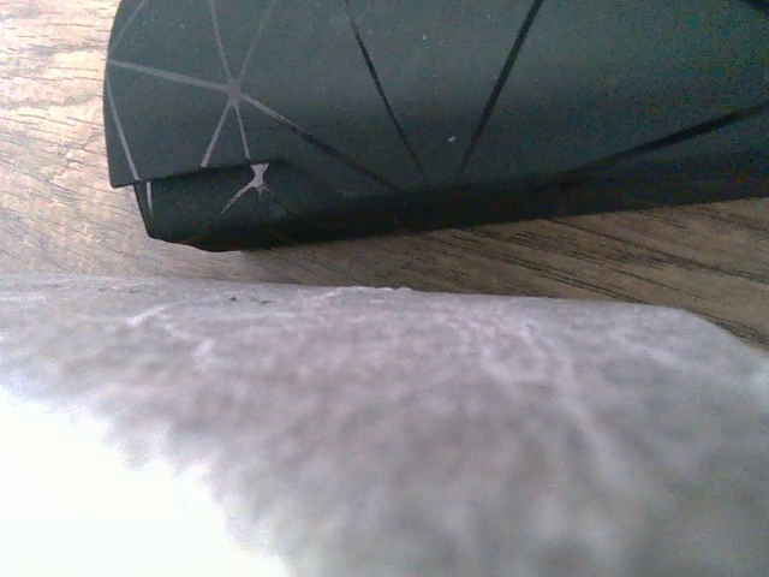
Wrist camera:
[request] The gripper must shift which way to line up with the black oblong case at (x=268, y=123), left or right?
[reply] The answer is left.
